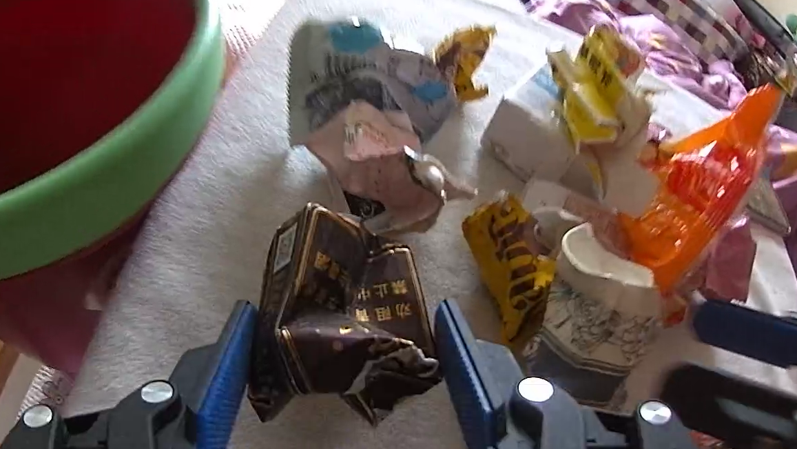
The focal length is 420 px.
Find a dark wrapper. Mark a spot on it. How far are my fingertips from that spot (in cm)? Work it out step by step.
Where the fingertips would meet: at (346, 313), depth ≈ 13.1 cm
Dark wrapper: at (344, 325), depth ≈ 10.4 cm
Forward = object depth − fingertip depth = 10.4 − 13.1 = -2.7 cm
Right of the fingertips ≈ 0.0 cm
Down from the fingertips ≈ -0.4 cm
Straight-line distance = √(forward² + right² + down²) = √((-2.7)² + 0.0² + (-0.4)²) = 2.7 cm
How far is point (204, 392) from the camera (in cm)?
7.7
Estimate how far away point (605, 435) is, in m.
0.062
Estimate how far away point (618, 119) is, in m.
0.166
